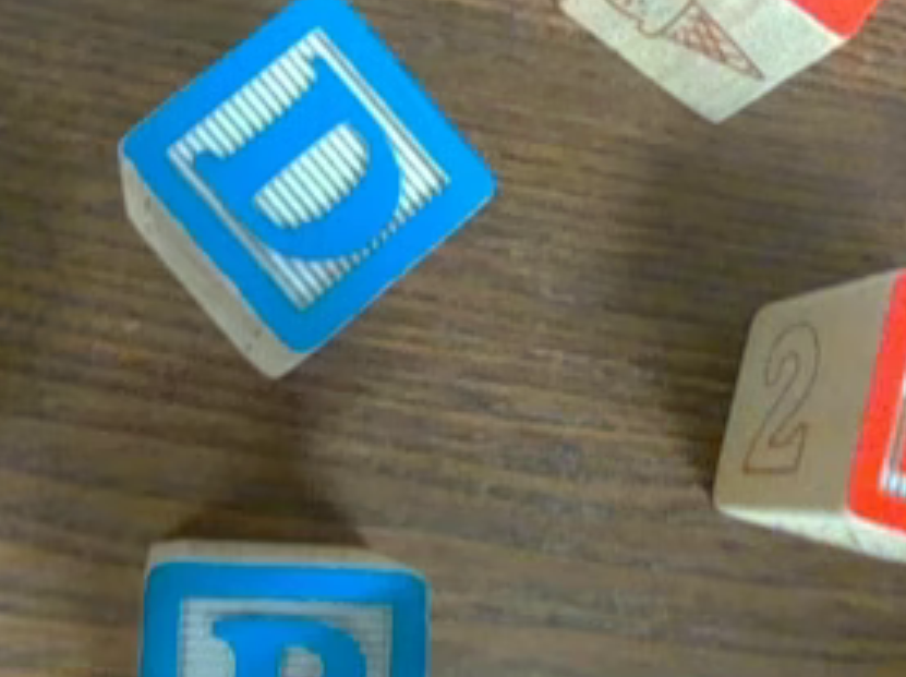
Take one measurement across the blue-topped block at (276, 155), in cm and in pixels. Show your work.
Actual span ≈ 3.0 cm
Endpoints: (207, 72), (386, 285)
Span in the image = sqrt((386 - 207)^2 + (285 - 72)^2) = 278 px
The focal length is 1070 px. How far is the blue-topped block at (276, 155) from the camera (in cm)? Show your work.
Depth = focal length * actual span / span in the image = 1070 * 3.0 / 278 = 11.5 cm
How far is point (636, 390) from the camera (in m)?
0.150
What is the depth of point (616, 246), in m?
0.151
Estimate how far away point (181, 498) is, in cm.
14.2
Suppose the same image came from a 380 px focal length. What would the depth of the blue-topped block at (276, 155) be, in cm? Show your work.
Depth = focal length * actual span / span in the image = 380 * 3.0 / 278 = 4.1 cm
